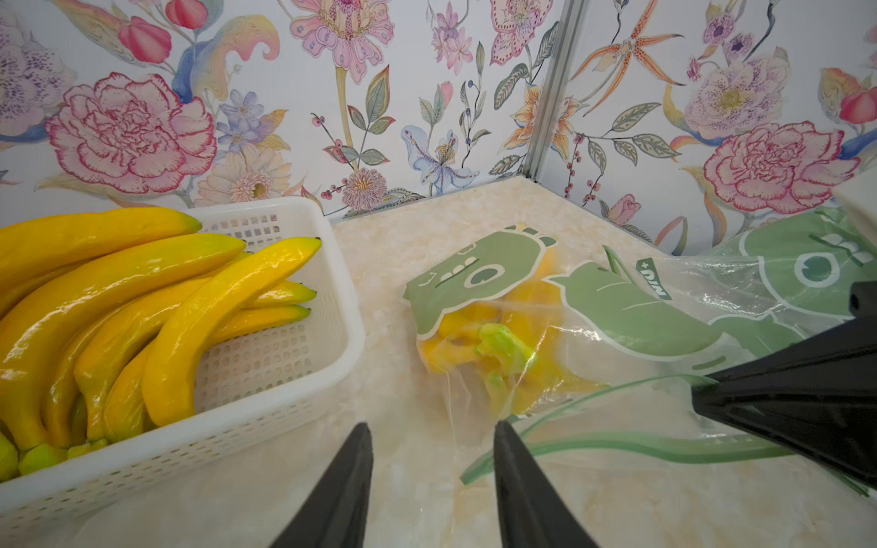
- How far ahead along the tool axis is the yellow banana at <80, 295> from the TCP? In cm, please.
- Approx. 13.6 centimeters.
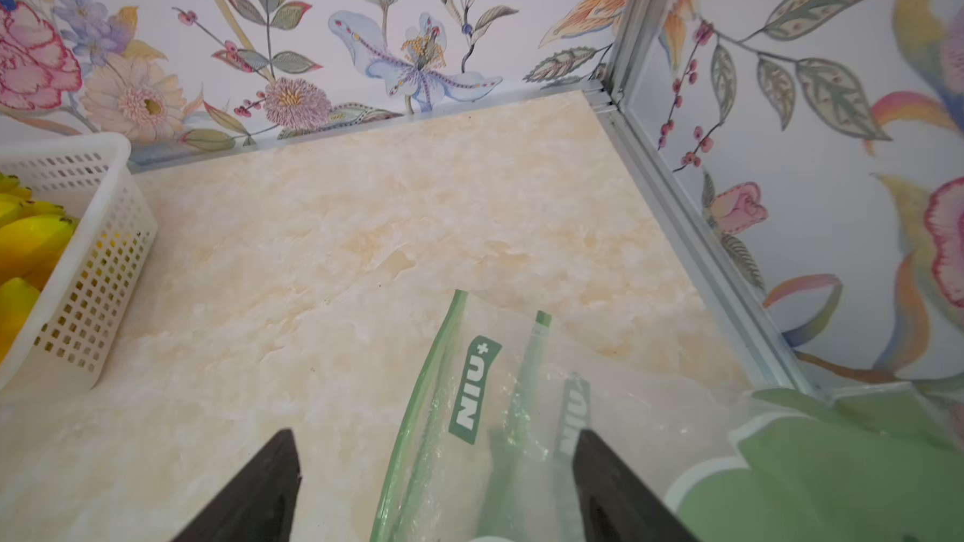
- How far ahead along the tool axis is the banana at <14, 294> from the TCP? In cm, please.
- Approx. 18.8 centimeters.
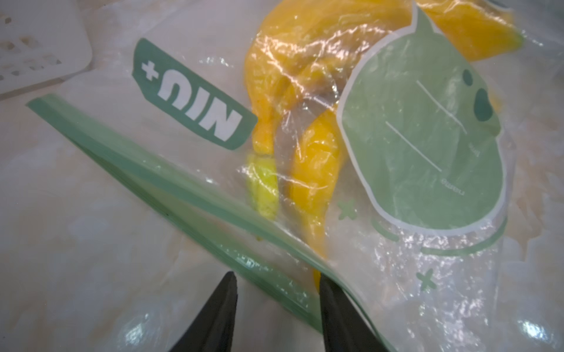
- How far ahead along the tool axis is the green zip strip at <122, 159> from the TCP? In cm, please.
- Approx. 5.6 centimeters.
